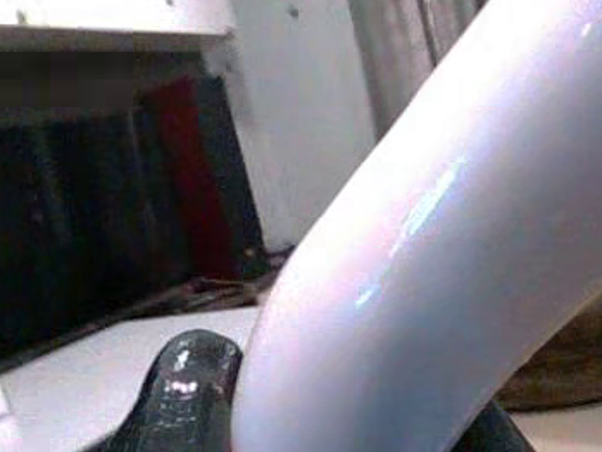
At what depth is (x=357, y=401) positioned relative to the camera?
0.061 meters

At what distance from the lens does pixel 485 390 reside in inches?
2.50

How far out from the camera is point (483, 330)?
62 millimetres

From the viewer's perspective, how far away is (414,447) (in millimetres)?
62

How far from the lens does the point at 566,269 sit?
0.206ft

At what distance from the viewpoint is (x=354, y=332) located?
6.1 cm

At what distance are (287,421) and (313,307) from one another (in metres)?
0.011

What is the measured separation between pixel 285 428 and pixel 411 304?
16mm

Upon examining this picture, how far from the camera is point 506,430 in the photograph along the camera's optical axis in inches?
2.66

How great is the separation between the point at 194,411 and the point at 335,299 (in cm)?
1.7

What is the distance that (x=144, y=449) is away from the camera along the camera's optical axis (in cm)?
6.0

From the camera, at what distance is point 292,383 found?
0.205 ft

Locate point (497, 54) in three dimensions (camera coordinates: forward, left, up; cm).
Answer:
(6.5, -1.7, 1.5)

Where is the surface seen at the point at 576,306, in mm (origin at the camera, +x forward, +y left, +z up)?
(65, -25, -7)

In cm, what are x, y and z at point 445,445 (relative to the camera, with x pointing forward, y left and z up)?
(6.3, -1.3, -2.0)
